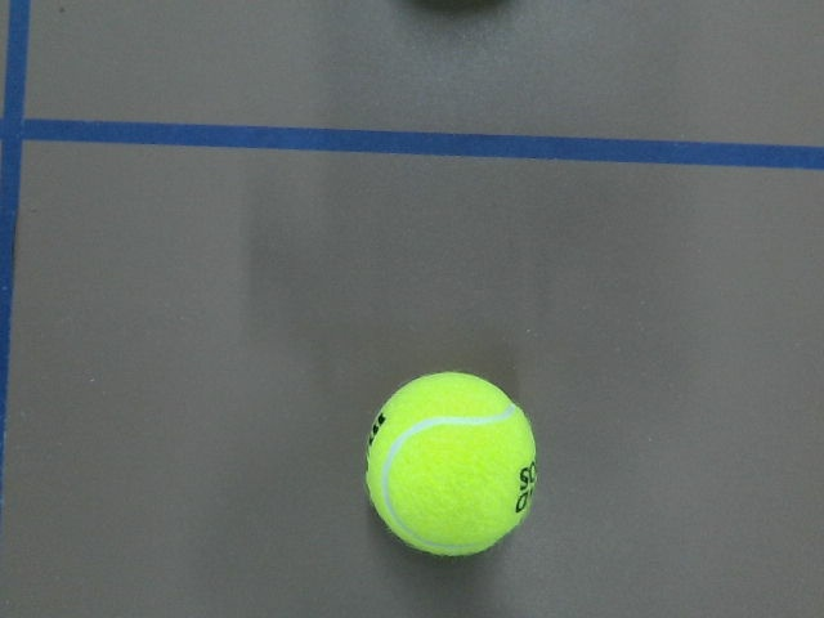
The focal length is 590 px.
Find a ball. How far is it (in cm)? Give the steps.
Pixel: (451, 453)
Edge pixels: (450, 372), (450, 555)
Apparent span = 555 − 372 = 183 px
Physical span ≈ 6.7 cm
Distance = focal length × physical span / apparent span = 590 × 6.7 / 183 = 21.6 cm
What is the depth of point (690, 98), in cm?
26.8
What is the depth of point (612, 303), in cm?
27.1
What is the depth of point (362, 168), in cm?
27.5
